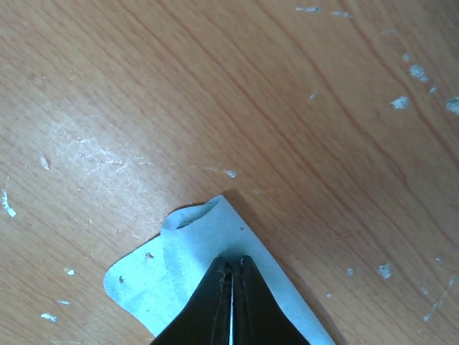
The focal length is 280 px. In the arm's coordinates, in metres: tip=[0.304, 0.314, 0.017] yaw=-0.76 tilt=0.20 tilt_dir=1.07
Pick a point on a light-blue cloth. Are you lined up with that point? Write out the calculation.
Light-blue cloth: pixel (153, 287)
Where the gripper would land: (234, 255)
Offset right in the picture ≈ -0.031 m
Offset up in the picture ≈ -0.015 m
Picture right, in the arm's axes = (cos(yaw), sin(yaw)) = (cos(-0.76), sin(-0.76)) = (0.725, -0.689)
Picture up, in the arm's axes = (-sin(yaw), cos(yaw)) = (0.689, 0.725)
Move = offset right * picture right + offset up * picture up = -0.031 * (0.725, -0.689) + (-0.015) * (0.689, 0.725) = (-0.033, 0.010) m
New position = tip + move = (0.304, 0.314) + (-0.033, 0.010) = (0.271, 0.324) m
Distance to move = sqrt((-0.033)^2 + 0.010^2) = 0.034 m
Lined up (within 0.02 m)? 0.034 >= 0.02, so no
